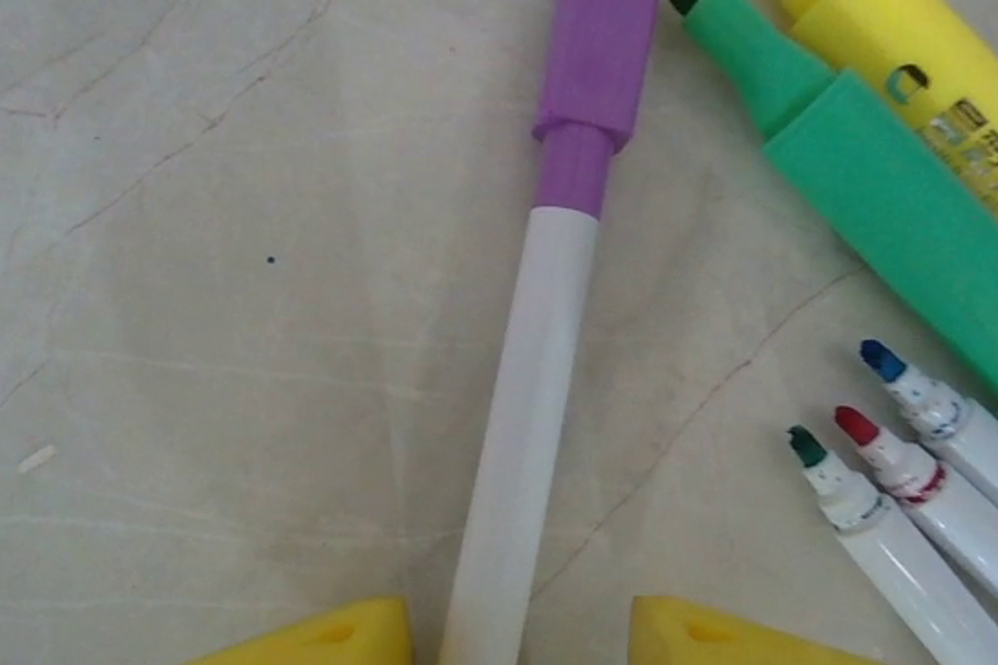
When listing objects in order starting from the image's left edge, does the white pen at x=880, y=536 come after or before the gripper?
Options: after | before
Answer:
after
Moving the yellow highlighter at x=859, y=6 the least distance sideways to touch a side border, which border, left or right, would it touch?
Options: right | left
Answer:
right
Is it false that the white pen at x=880, y=536 sits left of the photo's centre?
Options: no | yes
Answer:
yes
Is the green highlighter at x=880, y=187 lost if only the left half of the frame is kept?
Options: no | yes
Answer:
yes
Suppose the image is mirrored so that its left and right trade places. Is the green highlighter at x=880, y=187 then on the right or left side?
Options: right | left
Answer:
left
